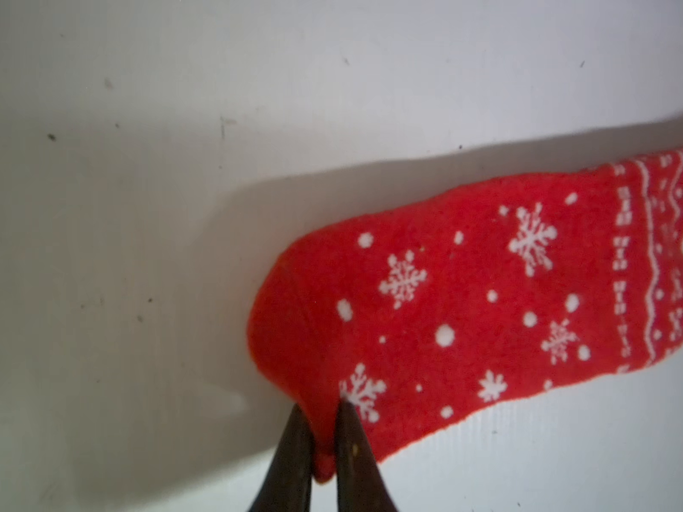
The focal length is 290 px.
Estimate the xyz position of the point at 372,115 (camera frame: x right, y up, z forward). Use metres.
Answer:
(0.010, 0.042, 0.092)

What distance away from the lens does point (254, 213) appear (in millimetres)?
84

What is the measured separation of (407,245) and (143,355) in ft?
0.274

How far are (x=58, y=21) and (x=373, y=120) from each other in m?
0.083

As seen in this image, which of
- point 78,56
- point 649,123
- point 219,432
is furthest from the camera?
point 649,123

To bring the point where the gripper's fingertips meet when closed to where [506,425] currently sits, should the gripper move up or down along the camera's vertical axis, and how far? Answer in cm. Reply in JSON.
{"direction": "down", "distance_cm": 2.3}

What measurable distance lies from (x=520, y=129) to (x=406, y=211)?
0.203ft

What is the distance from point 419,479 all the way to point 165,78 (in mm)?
161

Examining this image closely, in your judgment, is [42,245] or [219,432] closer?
[42,245]

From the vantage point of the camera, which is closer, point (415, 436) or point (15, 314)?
point (15, 314)

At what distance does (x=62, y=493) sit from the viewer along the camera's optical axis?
7.6 centimetres

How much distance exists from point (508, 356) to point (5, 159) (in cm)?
15.6

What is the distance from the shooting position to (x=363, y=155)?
9.3 cm

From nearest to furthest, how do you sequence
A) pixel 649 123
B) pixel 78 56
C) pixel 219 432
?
pixel 78 56, pixel 219 432, pixel 649 123

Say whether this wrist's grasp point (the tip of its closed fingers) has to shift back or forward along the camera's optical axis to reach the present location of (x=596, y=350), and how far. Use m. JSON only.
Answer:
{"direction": "forward", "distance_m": 0.025}

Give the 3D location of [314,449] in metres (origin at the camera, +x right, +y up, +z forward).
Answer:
(-0.008, -0.054, 0.085)

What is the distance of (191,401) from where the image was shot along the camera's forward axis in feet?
0.280

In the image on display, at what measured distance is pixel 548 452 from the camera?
0.489 ft

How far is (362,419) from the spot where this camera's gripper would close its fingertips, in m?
0.013

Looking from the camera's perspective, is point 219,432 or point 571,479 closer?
point 219,432

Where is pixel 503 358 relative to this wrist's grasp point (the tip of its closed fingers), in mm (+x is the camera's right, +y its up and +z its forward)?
(63, 15, 11)

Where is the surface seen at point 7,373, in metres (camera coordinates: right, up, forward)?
(-0.085, -0.028, 0.068)

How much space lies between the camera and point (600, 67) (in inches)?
4.89

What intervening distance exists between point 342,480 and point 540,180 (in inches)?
4.30

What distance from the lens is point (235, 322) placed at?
3.42 inches

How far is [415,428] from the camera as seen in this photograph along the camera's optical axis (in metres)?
0.098

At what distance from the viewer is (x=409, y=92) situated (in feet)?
0.313
